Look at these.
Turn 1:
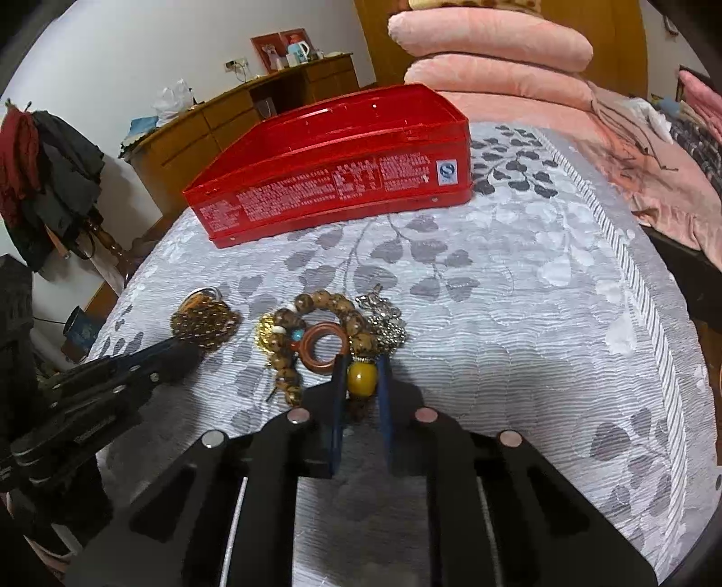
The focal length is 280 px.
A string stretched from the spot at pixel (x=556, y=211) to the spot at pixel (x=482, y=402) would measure 16.4 cm.
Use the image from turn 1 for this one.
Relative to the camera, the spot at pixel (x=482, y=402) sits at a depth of 11.0 cm.
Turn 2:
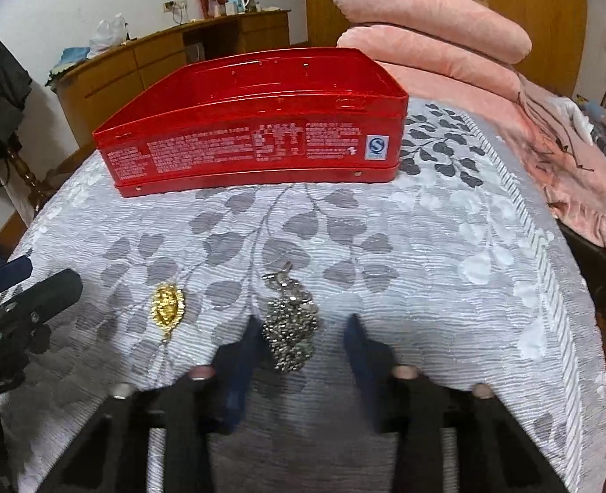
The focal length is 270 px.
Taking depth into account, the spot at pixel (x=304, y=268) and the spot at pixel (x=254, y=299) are 3.2 cm apart.
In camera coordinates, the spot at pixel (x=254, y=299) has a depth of 13.6 cm.
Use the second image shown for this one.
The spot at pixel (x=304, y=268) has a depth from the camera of 14.7 cm.
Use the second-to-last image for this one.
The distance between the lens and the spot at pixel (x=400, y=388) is 9.5 cm.
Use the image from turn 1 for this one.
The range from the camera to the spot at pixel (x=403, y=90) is 30.0 cm.
